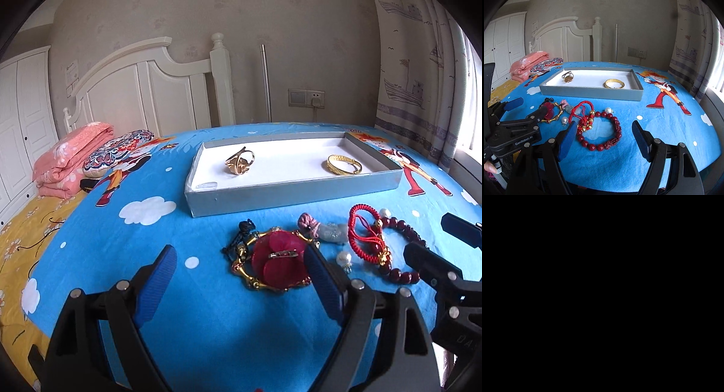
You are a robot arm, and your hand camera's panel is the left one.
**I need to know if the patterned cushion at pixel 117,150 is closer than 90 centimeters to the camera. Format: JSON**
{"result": true}

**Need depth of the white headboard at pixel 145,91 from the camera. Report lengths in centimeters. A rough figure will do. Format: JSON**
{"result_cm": 80}

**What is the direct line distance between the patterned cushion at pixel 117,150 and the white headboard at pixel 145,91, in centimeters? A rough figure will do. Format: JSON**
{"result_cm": 47}

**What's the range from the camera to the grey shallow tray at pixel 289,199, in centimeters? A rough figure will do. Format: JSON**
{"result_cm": 19}

